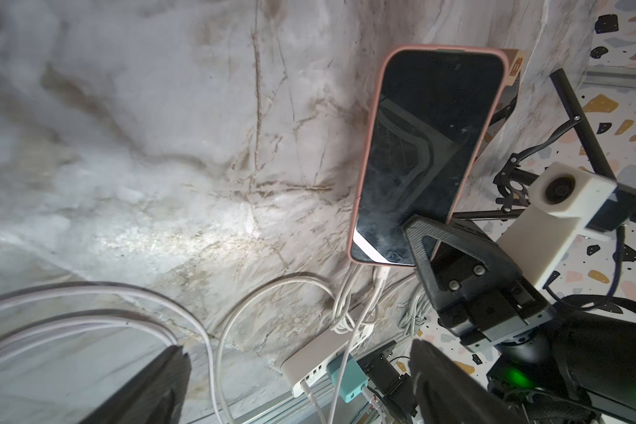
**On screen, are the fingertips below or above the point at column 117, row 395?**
above

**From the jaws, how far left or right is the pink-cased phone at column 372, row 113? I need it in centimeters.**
5 cm right

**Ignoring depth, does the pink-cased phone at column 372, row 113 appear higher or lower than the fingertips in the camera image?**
higher

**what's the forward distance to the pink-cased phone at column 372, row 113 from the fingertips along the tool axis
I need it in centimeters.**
10 cm

